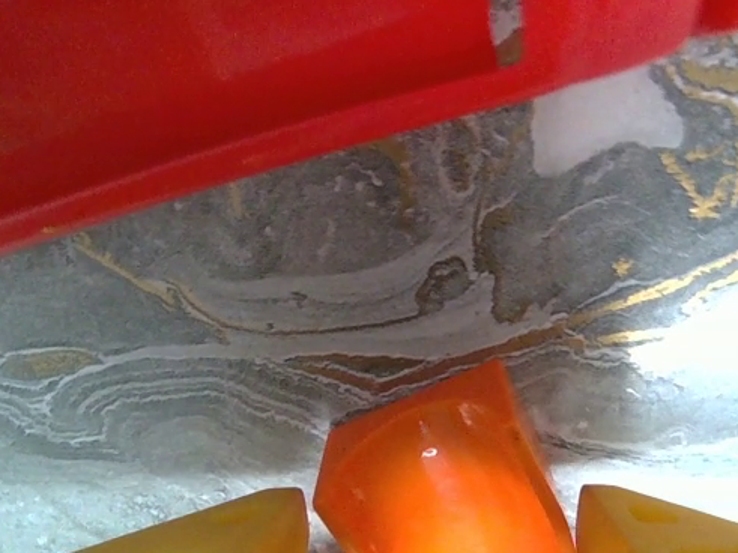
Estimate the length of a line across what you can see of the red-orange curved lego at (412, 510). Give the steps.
Real size ≈ 3.6 cm
Opposite edges: (317, 510), (559, 510)
Size in pixels = 559 - 317 = 242 px
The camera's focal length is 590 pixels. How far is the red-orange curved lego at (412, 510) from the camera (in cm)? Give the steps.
Distance = focal length × real size / size in pixels = 590 × 3.6 / 242 = 8.8 cm
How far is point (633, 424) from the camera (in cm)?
10.1
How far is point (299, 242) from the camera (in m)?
0.088
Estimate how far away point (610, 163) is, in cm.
8.5
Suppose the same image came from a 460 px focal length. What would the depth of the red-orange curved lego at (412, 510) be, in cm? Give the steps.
Distance = focal length × real size / size in pixels = 460 × 3.6 / 242 = 6.8 cm
